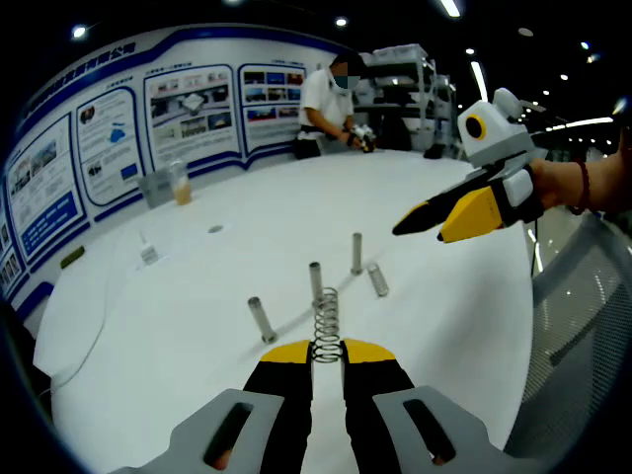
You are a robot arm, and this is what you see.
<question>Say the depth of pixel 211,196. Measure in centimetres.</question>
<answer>about 72.5 centimetres</answer>
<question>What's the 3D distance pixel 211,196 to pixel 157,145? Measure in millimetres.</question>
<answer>about 1457 millimetres</answer>
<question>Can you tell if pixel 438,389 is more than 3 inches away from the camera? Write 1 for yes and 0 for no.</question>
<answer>1</answer>
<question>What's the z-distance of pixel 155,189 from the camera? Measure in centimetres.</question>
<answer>about 115.6 centimetres</answer>
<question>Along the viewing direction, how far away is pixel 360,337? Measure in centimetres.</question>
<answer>about 19.5 centimetres</answer>
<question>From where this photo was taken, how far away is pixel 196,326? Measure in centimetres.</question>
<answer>about 21.1 centimetres</answer>
